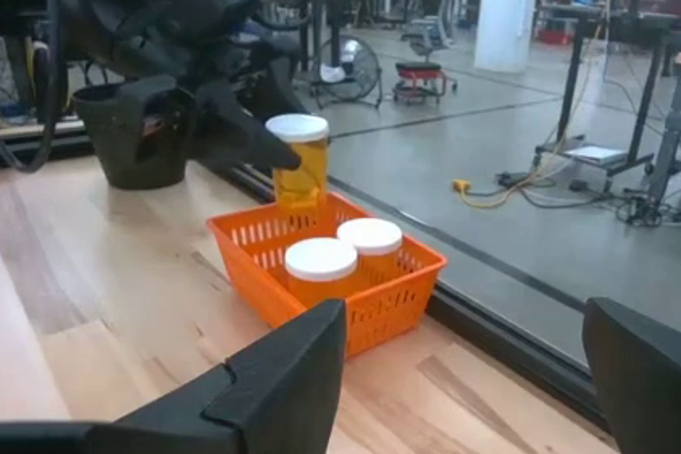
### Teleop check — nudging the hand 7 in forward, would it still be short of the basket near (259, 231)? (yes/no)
Yes.

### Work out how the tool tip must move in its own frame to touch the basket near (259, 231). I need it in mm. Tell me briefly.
Go 137 mm left, 94 mm down and 295 mm forward.

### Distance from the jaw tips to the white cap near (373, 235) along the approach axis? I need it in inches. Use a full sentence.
To be level with the white cap near (373, 235), the gripper must still advance 9.6 in.

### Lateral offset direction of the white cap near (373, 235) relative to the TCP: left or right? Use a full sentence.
Aligning the TCP with the white cap near (373, 235) requires a shift to the left.

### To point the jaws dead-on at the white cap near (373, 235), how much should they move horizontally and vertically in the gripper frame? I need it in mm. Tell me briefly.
Move 41 mm left and 77 mm down.

